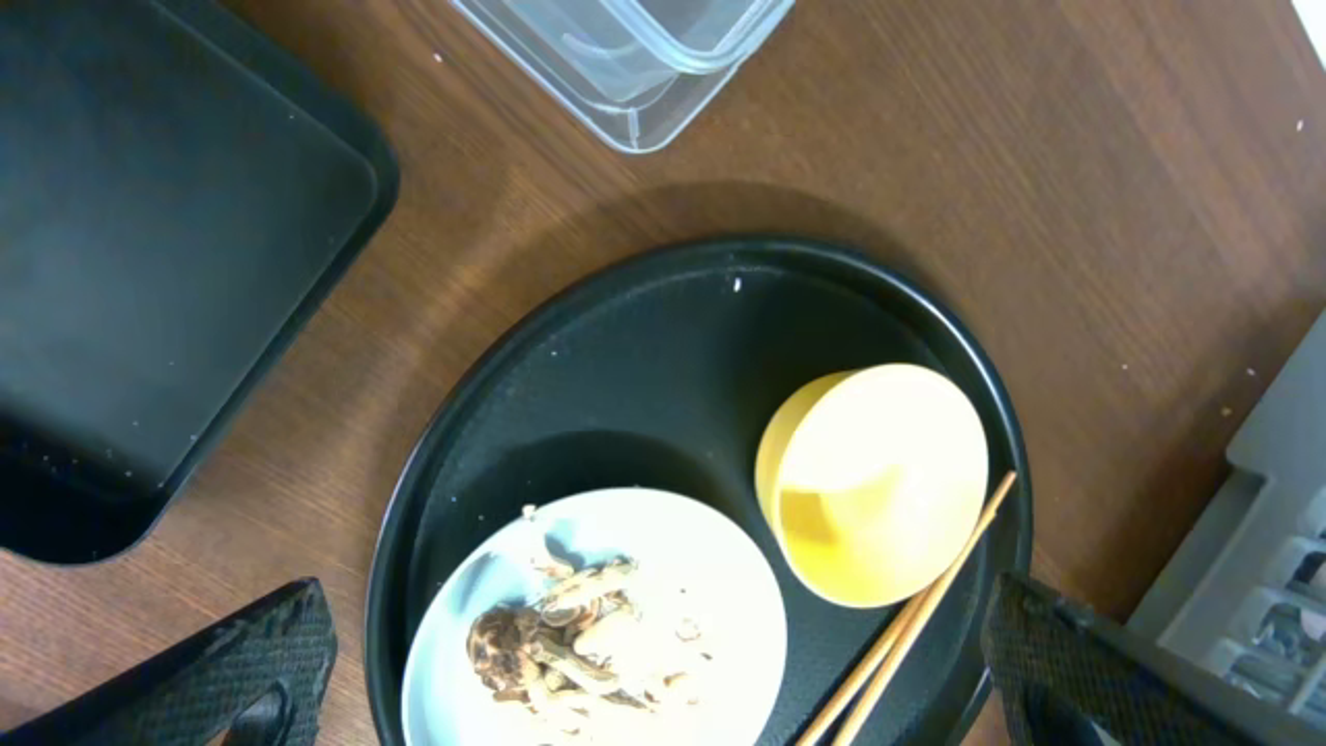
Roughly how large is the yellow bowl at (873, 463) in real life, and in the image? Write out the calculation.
Real size ≈ 12.4 cm
Edge pixels: (872, 367), (872, 606)
Apparent size = 606 − 367 = 239 px
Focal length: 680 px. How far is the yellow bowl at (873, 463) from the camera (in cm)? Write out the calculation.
Distance from the camera = focal length × real size / apparent size = 680 × 12.4 / 239 = 35.3 cm
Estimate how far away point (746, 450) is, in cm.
34.9
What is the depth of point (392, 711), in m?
0.30
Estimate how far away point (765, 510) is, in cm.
33.0
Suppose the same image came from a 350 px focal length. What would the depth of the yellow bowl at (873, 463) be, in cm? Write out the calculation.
Distance from the camera = focal length × real size / apparent size = 350 × 12.4 / 239 = 18.2 cm
